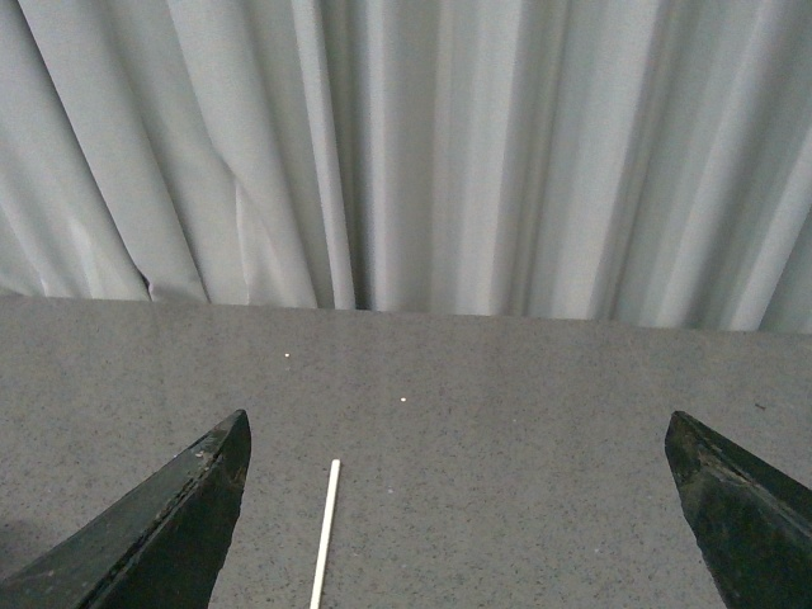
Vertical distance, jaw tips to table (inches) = 11.5
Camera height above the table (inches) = 14.2
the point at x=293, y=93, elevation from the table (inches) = 11.1
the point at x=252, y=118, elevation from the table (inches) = 10.2
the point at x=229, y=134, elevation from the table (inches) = 9.6
